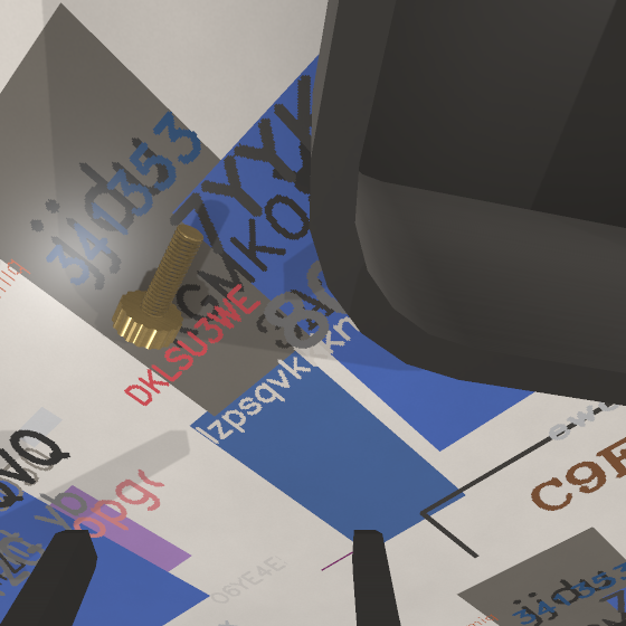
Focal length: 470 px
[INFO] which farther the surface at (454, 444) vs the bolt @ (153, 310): surface at (454, 444)
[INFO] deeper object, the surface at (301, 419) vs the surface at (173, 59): surface at (301, 419)
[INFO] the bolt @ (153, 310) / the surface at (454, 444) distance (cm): 12.0
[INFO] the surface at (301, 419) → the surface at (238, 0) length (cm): 13.0
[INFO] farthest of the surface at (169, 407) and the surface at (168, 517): surface at (168, 517)
